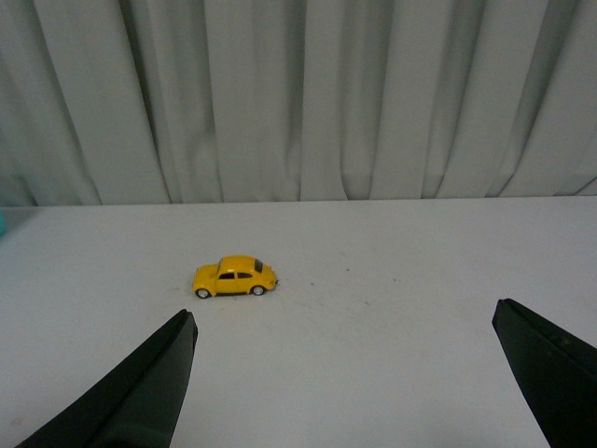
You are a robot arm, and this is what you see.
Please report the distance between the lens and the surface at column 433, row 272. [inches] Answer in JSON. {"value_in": 21}
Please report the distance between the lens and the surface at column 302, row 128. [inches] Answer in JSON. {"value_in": 23}
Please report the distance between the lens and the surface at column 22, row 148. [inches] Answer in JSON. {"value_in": 23}
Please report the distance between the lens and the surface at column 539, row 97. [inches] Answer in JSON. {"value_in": 22}
